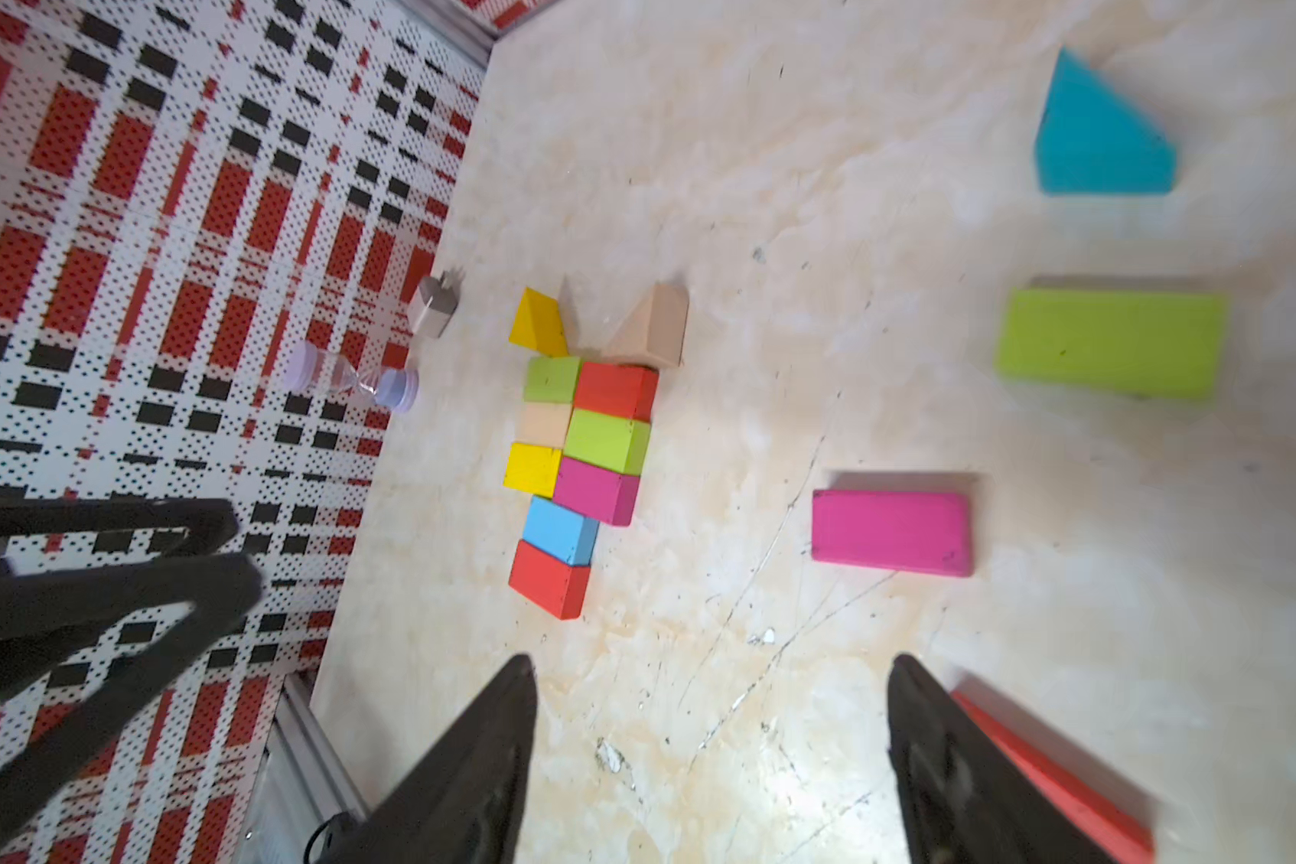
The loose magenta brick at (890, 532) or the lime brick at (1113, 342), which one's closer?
The lime brick is closest.
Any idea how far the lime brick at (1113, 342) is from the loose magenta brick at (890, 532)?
That's roughly 9.6 cm.
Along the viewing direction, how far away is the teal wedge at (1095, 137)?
It's 17.5 cm away.
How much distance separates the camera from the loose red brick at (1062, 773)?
It's roughly 16.2 cm from the lens.
